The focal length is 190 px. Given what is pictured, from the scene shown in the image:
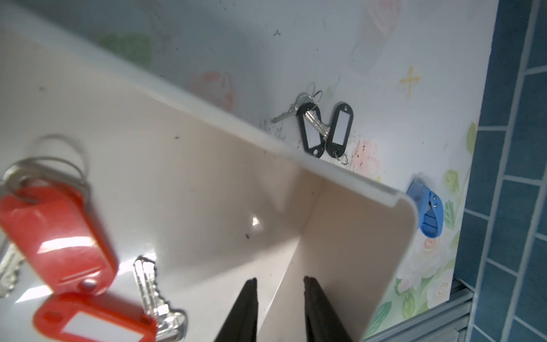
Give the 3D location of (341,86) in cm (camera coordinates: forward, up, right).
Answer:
(18.1, 7.9, 6.1)

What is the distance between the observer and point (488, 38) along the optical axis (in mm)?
222

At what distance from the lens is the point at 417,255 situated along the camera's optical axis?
268 millimetres

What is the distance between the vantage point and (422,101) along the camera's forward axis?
0.21m

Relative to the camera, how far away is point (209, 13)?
139mm

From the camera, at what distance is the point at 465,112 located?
0.24 metres

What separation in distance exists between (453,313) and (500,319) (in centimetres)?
5.6

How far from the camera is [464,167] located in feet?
0.85

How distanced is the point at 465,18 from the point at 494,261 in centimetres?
32.2

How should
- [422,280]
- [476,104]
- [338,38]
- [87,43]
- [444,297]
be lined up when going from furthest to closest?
[444,297]
[422,280]
[476,104]
[338,38]
[87,43]

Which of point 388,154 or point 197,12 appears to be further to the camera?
point 388,154

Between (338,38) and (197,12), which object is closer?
(197,12)

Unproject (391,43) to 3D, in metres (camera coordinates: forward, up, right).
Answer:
(0.187, 0.122, 0.112)

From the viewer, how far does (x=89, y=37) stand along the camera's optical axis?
122mm

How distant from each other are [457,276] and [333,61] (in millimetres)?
418

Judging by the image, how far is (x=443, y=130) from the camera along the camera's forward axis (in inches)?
9.13
